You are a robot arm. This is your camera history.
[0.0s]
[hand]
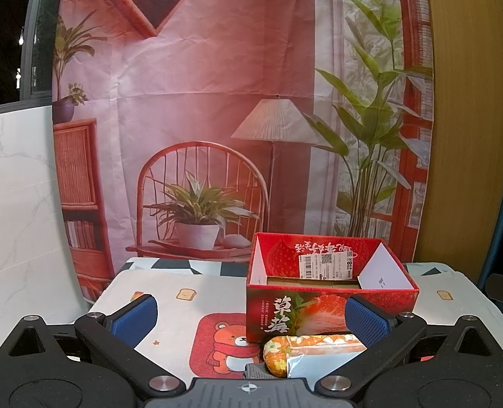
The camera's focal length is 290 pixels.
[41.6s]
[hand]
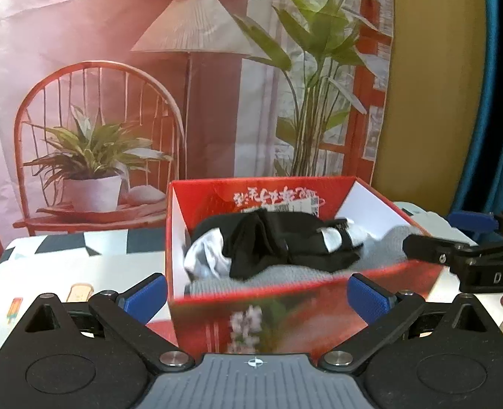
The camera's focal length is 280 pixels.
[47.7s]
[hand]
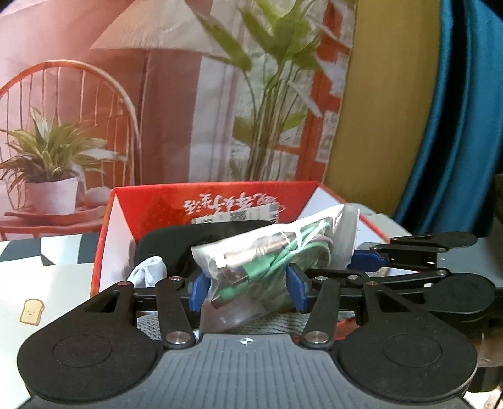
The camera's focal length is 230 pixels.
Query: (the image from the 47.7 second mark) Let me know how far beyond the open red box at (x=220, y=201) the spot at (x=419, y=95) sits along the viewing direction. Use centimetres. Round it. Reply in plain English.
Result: The spot at (x=419, y=95) sits 16 centimetres further back.
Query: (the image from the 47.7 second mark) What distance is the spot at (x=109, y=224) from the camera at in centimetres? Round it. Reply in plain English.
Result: Maybe 20 centimetres.
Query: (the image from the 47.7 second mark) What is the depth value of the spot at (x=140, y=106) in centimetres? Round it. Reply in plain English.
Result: About 37 centimetres.
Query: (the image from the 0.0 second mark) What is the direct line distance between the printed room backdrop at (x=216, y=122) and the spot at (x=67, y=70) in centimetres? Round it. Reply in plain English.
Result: Just about 53 centimetres.
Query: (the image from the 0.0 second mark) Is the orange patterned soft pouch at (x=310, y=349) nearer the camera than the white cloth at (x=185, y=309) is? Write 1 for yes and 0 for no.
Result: 1
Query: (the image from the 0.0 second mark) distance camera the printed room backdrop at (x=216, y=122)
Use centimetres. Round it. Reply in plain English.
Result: Its depth is about 76 centimetres.
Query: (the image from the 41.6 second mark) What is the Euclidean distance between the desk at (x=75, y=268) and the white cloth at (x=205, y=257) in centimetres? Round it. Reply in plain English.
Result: 25 centimetres or so.
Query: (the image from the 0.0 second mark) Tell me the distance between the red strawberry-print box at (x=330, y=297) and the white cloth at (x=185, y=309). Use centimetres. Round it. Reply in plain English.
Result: My estimate is 30 centimetres.
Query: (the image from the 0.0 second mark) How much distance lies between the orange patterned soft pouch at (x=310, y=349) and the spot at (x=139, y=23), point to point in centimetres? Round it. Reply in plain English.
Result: Best guess: 88 centimetres.
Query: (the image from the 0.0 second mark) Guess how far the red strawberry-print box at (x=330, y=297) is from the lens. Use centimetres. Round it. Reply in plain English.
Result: Roughly 43 centimetres from the viewpoint.
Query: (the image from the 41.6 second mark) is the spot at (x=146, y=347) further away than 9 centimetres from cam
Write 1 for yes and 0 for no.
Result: 0
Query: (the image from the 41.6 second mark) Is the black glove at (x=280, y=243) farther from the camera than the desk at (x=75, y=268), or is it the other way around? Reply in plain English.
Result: The desk, I'd say.
